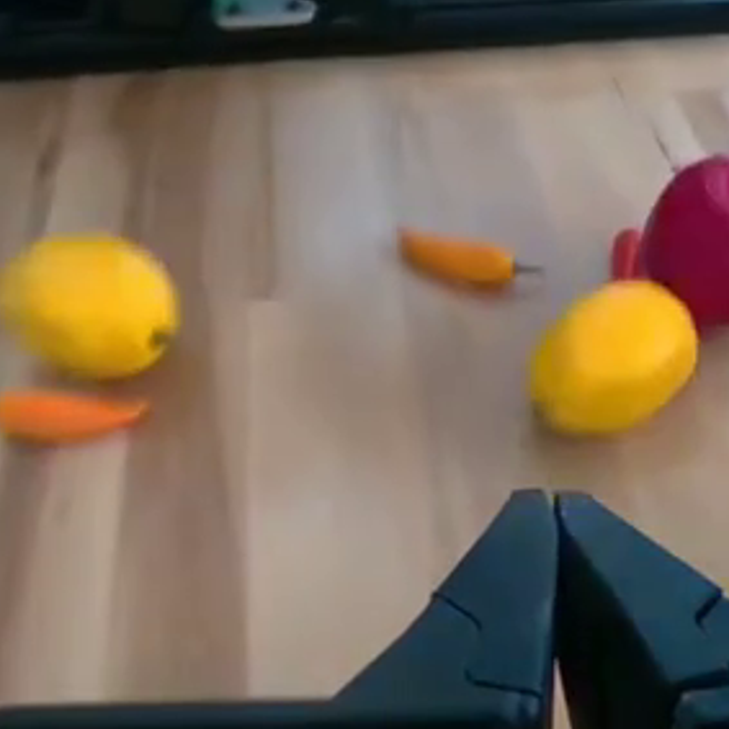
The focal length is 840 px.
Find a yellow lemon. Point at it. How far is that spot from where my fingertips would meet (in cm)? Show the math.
Where the fingertips would meet: pixel (564, 524), depth ≈ 10.9 cm
Yellow lemon: pixel (83, 292), depth ≈ 29.2 cm
Ahead = object depth − fingertip depth = 29.2 − 10.9 = 18.3 cm
Right of the fingertips ≈ -15.1 cm
Down from the fingertips ≈ -5.0 cm
Total distance = √(ahead² + right² + down²) = √(18.3² + (-15.1)² + (-5.0)²) = 24.2 cm
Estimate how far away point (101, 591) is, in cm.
27.0
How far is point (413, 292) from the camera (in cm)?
35.3
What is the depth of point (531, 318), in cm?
34.7
